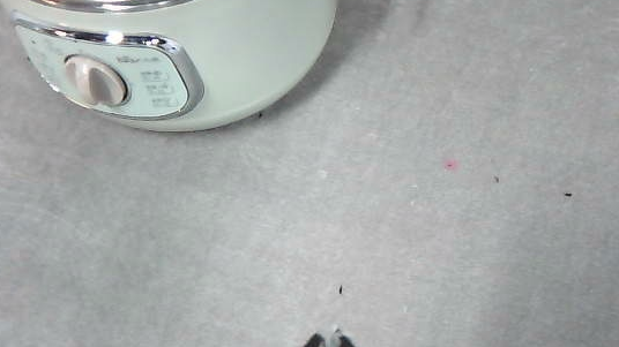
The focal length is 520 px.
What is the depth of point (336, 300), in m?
0.367
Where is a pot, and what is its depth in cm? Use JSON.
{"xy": [176, 46], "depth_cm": 31.9}
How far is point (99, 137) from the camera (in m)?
0.426
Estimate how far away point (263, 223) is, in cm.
39.2
